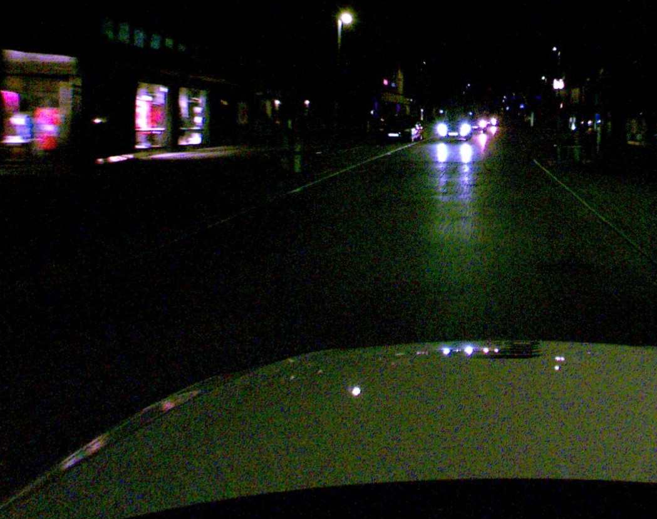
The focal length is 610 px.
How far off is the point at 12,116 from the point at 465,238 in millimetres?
16136

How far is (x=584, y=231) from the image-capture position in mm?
7691

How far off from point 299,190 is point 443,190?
9.95 ft

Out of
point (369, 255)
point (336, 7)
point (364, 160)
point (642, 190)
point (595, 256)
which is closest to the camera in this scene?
point (595, 256)

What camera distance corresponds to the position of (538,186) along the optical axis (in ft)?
41.4

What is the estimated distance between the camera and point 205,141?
26372 mm

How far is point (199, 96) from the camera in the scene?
83.8 feet

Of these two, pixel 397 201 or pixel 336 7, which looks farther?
pixel 336 7

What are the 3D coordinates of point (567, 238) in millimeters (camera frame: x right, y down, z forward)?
(2917, -153, 7228)

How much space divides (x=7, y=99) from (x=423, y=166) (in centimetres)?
1200

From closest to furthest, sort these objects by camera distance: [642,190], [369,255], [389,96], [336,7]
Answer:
[369,255]
[642,190]
[336,7]
[389,96]

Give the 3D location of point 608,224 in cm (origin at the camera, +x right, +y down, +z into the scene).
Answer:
(384, -35, 797)

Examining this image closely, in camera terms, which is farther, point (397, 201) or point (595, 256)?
point (397, 201)

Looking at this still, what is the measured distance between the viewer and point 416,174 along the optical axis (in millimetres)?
15826

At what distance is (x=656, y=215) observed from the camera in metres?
8.20

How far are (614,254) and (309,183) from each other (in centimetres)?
871

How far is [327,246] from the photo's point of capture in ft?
25.0

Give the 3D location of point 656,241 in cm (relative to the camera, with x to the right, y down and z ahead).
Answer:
(378, -9, 661)

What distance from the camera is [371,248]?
24.4ft

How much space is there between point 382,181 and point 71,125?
9920 millimetres

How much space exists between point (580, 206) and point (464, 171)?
268 inches

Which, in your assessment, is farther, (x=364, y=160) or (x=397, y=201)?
(x=364, y=160)

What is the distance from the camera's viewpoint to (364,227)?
8.81 m
